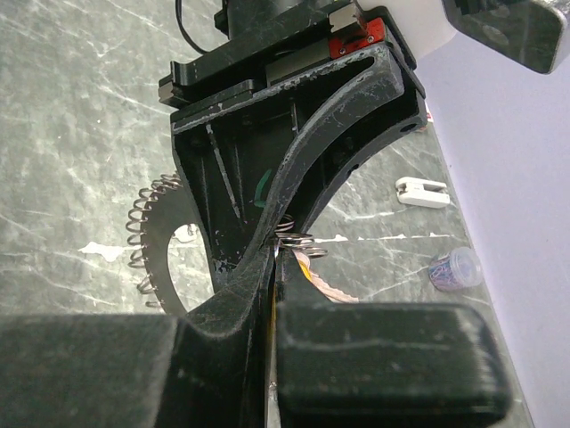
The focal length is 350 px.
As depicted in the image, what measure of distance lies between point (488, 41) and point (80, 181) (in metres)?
0.38

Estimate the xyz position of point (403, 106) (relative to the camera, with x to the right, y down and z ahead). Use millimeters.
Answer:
(47, -45, 149)

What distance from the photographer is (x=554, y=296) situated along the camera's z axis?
537 millimetres

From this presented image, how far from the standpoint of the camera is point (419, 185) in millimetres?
574

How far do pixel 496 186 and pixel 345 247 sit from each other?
0.33 meters

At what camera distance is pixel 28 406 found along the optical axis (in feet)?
0.09

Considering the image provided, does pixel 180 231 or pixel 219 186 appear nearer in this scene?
pixel 219 186

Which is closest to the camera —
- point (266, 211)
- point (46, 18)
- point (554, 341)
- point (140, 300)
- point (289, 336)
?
point (289, 336)

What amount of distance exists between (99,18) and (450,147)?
24.75 inches

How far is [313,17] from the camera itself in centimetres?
11.9

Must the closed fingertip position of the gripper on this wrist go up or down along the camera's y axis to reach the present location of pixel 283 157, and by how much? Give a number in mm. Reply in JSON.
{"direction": "up", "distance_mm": 39}

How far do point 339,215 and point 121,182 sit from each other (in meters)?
0.29

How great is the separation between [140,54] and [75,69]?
81 mm

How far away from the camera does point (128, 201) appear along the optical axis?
37.6 centimetres

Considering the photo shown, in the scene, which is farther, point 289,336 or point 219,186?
point 219,186

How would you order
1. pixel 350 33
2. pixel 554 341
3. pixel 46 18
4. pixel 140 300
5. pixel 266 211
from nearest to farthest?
pixel 350 33, pixel 266 211, pixel 140 300, pixel 46 18, pixel 554 341

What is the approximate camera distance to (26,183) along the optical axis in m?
0.34

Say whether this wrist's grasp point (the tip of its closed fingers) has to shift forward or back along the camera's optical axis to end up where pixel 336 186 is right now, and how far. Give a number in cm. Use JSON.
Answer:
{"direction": "forward", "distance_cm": 2.3}

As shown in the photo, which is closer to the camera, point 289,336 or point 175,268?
point 289,336

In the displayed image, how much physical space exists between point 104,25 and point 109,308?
1.158 ft

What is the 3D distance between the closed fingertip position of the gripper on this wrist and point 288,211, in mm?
30

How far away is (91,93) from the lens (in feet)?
1.31

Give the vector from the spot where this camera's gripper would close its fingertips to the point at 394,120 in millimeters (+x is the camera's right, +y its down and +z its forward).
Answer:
(48, -56, 1)

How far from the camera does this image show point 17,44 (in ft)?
1.25

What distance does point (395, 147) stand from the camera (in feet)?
2.05

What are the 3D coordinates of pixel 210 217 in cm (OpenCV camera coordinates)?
(-3.8, 0.3, 16.4)

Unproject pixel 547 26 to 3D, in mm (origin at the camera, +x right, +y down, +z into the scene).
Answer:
(72, -52, 98)
